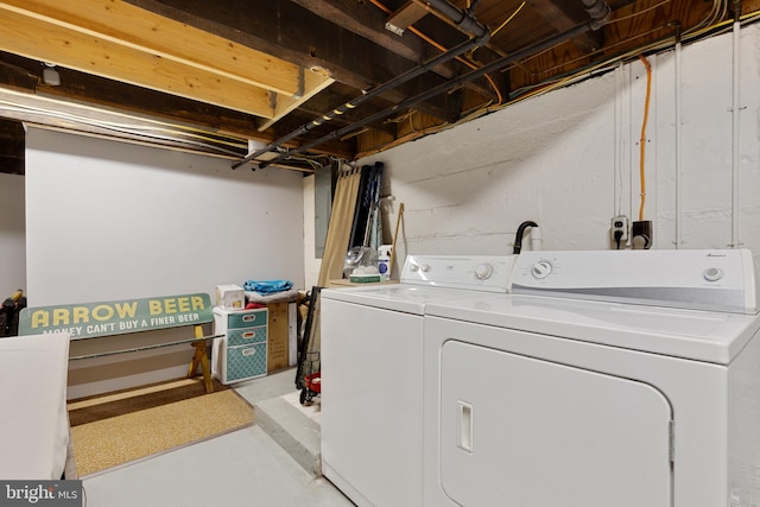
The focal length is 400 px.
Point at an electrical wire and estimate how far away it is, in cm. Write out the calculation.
Location: (644, 132)
Edge pixels: (640, 220), (647, 59)
Apparent size = sqrt((647 - 640)^2 + (220 - 59)^2) = 161 px
Real size: about 65.0 cm
Distance from the camera = focal length * real size / apparent size = 400 * 65.0 / 161 = 161.5 cm
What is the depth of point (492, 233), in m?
2.17
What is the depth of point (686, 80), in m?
1.54
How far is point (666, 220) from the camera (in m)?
1.59
